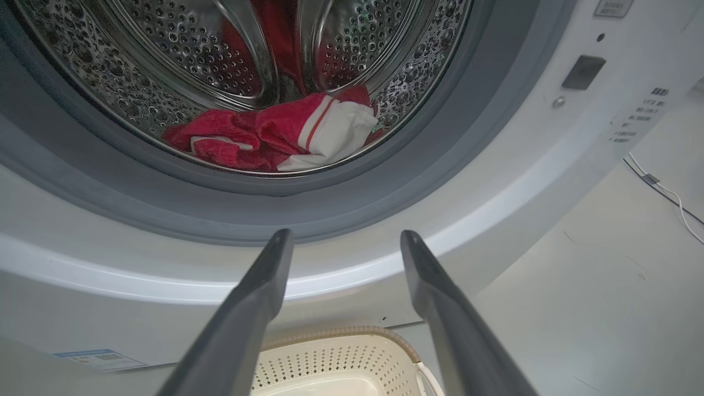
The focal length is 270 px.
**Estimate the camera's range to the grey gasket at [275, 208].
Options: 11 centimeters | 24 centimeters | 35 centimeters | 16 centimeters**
24 centimeters

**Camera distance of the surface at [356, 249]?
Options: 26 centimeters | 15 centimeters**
26 centimeters

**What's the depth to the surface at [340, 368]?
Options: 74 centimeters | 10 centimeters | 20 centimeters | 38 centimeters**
38 centimeters

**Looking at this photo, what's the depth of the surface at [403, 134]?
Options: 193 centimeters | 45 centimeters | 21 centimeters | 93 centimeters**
21 centimeters

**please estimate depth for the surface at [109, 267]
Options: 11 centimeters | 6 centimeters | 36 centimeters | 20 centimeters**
20 centimeters

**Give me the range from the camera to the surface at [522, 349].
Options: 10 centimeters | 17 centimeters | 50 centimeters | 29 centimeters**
50 centimeters

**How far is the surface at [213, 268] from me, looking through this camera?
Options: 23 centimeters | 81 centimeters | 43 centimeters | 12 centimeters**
23 centimeters

